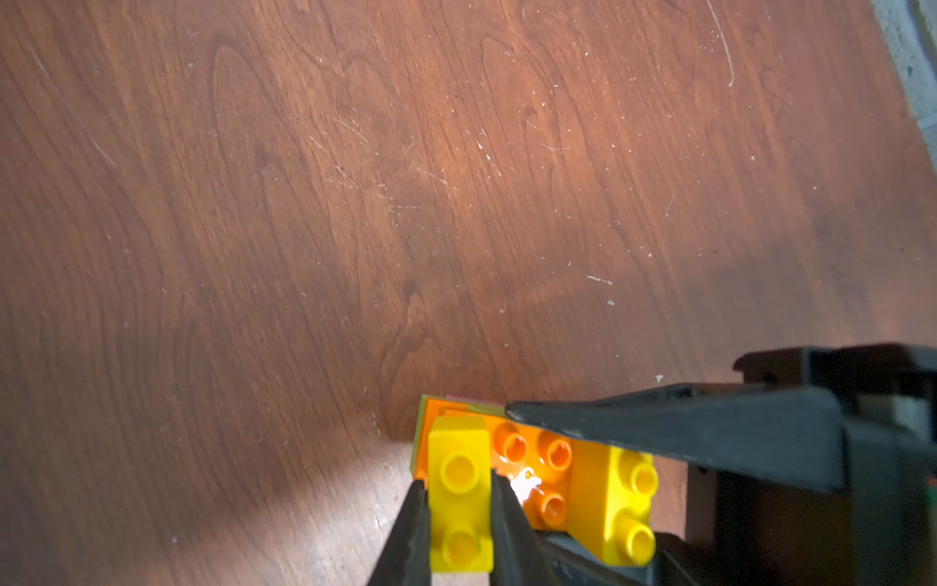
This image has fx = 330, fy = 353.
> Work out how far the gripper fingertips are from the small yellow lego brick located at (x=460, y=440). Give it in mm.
About 27 millimetres
